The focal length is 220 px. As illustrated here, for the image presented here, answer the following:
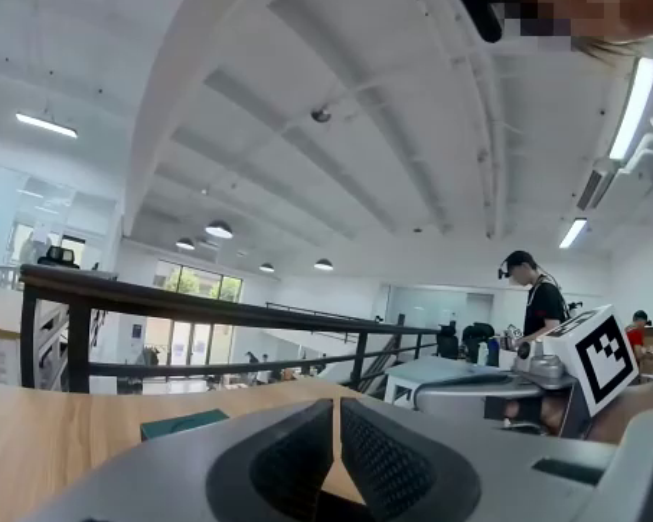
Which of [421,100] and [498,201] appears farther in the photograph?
[498,201]

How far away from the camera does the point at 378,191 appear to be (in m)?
4.706

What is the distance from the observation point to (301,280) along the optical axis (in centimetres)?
768.3

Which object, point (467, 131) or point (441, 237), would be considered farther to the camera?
point (441, 237)

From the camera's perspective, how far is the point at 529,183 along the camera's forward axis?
2.711 meters

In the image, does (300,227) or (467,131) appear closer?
(467,131)

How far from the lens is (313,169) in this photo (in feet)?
14.007

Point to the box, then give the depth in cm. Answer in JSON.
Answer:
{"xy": [183, 424], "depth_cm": 26.9}

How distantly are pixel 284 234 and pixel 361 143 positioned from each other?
4.223m

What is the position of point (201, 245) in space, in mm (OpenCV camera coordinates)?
(-4065, -557, 6623)

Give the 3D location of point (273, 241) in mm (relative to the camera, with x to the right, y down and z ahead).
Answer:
(-1834, -686, 7455)

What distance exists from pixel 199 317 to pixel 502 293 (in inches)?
232.52

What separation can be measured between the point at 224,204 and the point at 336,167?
2989 mm

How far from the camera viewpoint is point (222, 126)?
3255mm

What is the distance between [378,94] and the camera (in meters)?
2.367

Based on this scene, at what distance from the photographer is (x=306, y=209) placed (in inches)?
221.64

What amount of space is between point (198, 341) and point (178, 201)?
4864 millimetres

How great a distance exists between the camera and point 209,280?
6.907m
